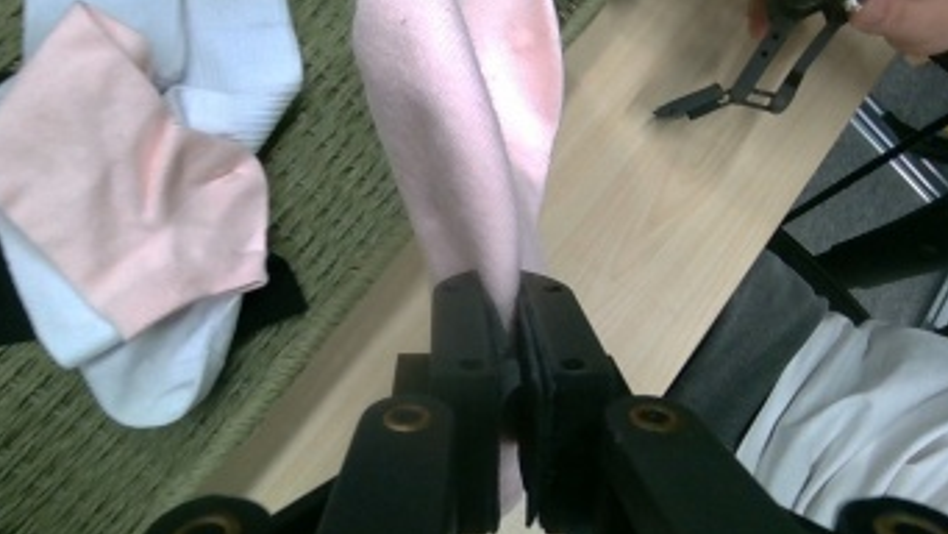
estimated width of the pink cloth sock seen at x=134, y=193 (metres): 0.07
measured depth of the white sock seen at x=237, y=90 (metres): 0.29
